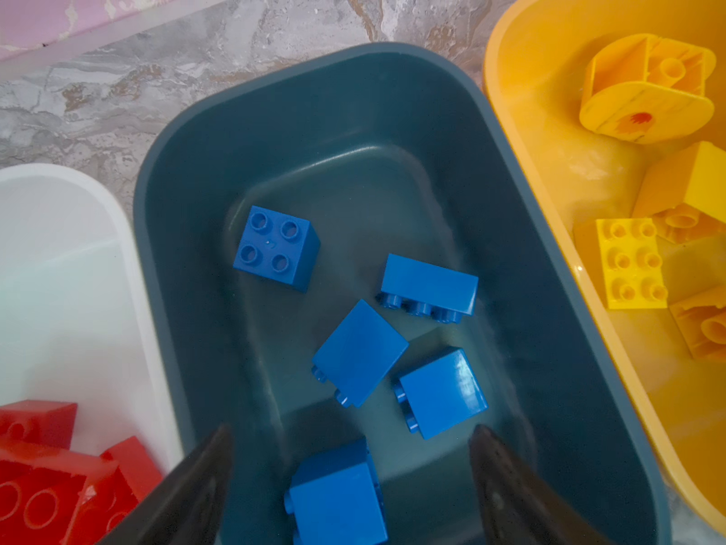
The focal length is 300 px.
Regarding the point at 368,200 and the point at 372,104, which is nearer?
the point at 372,104

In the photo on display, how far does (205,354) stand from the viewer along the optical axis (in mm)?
138

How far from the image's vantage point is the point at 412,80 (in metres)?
0.152

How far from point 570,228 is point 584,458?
0.398ft

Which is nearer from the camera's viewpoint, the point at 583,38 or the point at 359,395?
the point at 359,395

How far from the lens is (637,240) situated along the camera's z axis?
0.178 metres

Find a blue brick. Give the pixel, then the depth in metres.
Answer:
[336,491], 0.143 metres

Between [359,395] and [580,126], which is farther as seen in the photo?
[580,126]

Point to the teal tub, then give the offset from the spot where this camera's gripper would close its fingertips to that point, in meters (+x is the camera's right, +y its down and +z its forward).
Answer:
(343,61), offset (-0.005, -0.141, 0.046)

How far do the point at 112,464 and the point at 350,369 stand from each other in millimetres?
122

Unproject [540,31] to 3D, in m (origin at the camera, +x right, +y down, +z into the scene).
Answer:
(0.096, -0.122, 0.168)

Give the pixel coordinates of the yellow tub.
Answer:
(512, 118)

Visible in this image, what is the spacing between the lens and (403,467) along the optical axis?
0.574ft

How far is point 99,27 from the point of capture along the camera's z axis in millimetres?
225

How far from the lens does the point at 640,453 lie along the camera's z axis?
0.391 ft

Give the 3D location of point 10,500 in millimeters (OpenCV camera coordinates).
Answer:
(-150, 90, 125)

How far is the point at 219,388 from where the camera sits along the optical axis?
140 millimetres

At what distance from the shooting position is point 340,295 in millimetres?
187

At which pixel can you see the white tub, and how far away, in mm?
[37,189], 133 mm

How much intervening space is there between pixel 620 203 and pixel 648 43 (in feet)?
0.269

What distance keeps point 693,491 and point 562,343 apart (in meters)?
0.060
